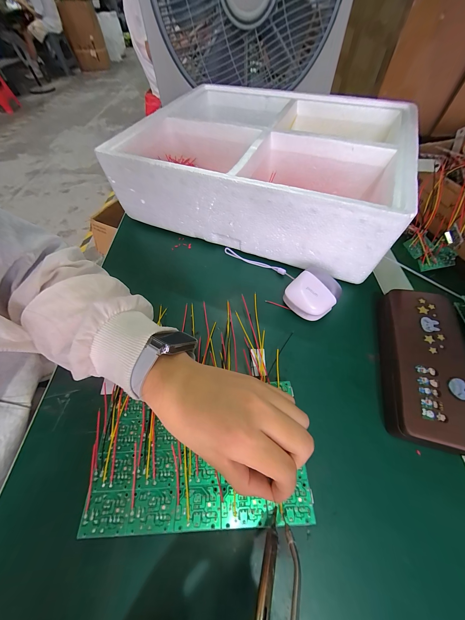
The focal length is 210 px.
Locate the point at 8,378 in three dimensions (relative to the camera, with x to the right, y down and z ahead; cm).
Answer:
(-24.6, 7.5, 23.3)

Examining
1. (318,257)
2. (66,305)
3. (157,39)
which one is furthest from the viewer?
(157,39)

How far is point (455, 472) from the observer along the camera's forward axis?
0.175 metres

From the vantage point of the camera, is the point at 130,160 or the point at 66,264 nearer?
the point at 66,264

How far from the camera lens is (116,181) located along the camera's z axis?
31.0 cm

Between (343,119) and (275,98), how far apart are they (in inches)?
5.29

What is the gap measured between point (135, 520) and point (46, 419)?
133 mm

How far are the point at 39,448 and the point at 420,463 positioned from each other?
340mm

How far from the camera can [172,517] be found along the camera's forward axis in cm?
16.0

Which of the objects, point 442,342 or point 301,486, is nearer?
point 301,486

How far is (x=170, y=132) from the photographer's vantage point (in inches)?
14.90

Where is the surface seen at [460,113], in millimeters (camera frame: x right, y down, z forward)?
(518, -446, 482)

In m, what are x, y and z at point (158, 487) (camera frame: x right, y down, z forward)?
(-0.059, 0.142, 0.170)

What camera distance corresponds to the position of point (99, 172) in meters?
2.020

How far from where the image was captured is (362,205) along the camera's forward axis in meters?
0.203

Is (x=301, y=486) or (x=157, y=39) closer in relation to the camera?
(x=301, y=486)

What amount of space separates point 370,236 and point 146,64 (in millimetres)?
2211

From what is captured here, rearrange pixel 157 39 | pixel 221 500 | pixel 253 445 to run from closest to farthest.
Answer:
pixel 253 445, pixel 221 500, pixel 157 39

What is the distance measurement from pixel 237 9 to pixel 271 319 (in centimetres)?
55.3

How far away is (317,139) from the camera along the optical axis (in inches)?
11.60

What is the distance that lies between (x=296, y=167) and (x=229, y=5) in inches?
13.88

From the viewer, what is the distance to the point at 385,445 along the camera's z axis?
0.190 m

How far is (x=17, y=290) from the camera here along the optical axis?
0.205m
